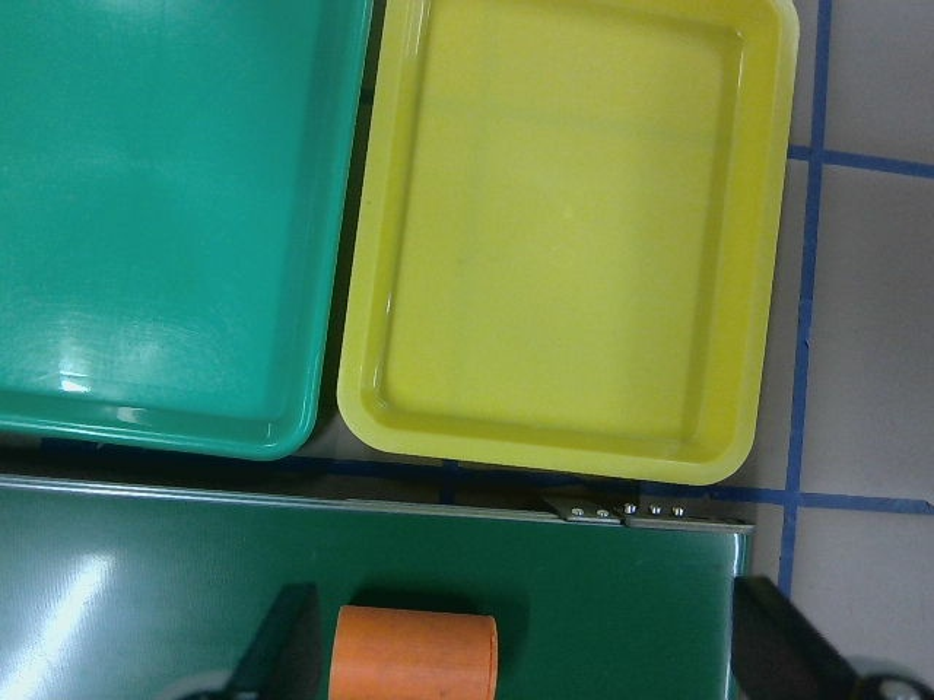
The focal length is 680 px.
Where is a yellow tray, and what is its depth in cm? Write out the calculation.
Position in the image: (565, 258)
Edges: (362, 201), (774, 246)
Apparent size = √((774 - 362)² + (246 - 201)²) = 414 px
Real size ≈ 26.1 cm
Distance = focal length × real size / apparent size = 680 × 26.1 / 414 = 42.9 cm
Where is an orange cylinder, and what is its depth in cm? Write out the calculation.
Position in the image: (394, 655)
Edges: (333, 653), (496, 653)
Apparent size = 496 - 333 = 163 px
Real size ≈ 8.3 cm
Distance = focal length × real size / apparent size = 680 × 8.3 / 163 = 34.6 cm
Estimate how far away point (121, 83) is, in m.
0.41
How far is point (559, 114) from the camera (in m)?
0.45
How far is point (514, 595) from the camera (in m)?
0.38
